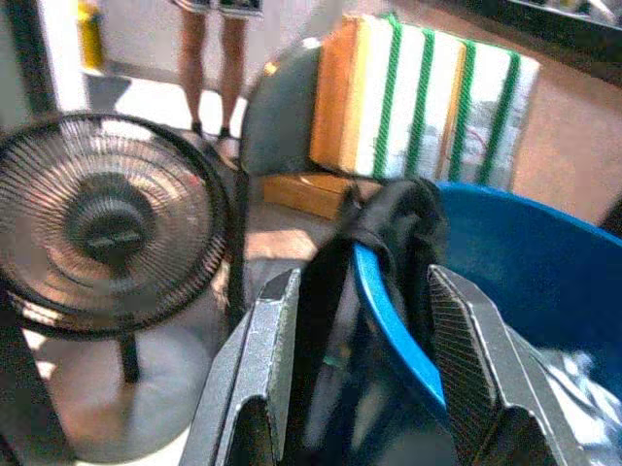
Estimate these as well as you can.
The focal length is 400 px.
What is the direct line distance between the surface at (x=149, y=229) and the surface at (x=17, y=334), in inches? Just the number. 7.6
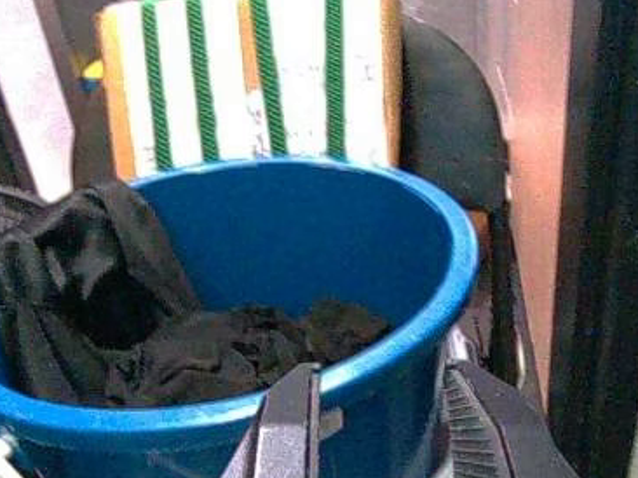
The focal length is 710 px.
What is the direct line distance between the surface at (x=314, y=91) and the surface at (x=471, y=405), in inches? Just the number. 21.5
